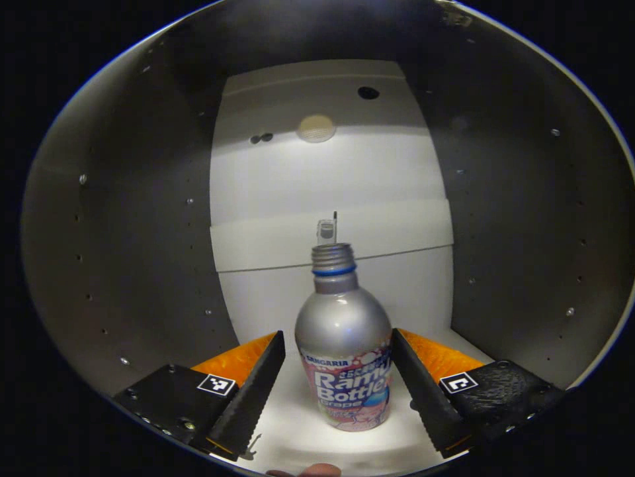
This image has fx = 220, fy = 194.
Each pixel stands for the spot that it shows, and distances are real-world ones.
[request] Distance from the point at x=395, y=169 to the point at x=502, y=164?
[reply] ~14.6 centimeters.
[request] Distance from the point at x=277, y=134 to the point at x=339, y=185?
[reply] ~12.8 centimeters.
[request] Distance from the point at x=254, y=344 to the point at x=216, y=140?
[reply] ~31.8 centimeters.
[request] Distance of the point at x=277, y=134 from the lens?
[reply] ~26.6 centimeters.
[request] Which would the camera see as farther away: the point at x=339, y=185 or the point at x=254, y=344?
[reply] The point at x=339, y=185.
